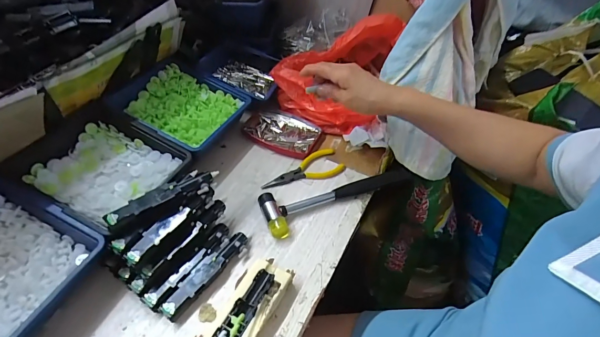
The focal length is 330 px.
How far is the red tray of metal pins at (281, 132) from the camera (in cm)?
55.1
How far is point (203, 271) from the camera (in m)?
0.374
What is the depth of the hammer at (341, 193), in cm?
47.3
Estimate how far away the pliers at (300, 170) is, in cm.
49.8
